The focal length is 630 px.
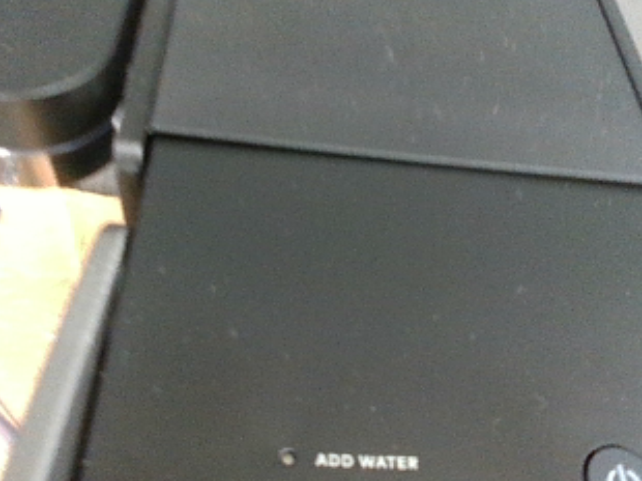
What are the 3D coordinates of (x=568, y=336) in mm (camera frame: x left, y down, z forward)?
(-43, 17, 110)

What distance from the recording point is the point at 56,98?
12.8 cm

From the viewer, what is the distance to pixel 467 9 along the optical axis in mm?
162

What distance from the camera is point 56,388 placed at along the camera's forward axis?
0.294ft

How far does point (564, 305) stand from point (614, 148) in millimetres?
46

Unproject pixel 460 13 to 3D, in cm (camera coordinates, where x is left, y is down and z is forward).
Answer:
(-3.5, -5.7, 16.0)

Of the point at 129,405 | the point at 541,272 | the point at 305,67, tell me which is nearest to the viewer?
the point at 129,405

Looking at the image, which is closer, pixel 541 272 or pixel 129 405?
pixel 129 405

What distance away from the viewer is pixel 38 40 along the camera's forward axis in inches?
5.21

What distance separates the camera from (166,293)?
104mm

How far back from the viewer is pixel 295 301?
10.7 centimetres

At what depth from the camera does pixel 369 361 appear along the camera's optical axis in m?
0.102

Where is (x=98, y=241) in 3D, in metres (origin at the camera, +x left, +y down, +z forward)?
(0.038, 0.000, 0.110)

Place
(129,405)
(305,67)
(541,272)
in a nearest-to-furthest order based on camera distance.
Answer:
(129,405)
(541,272)
(305,67)

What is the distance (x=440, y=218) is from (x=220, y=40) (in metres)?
0.063

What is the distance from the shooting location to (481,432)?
9.8 centimetres

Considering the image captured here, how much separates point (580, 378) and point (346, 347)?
0.040 metres

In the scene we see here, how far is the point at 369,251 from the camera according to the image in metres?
0.115

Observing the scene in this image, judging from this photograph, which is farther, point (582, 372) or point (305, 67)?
point (305, 67)

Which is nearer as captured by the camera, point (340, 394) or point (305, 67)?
point (340, 394)

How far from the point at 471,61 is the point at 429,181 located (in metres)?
0.041

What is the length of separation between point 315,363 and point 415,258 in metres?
0.028
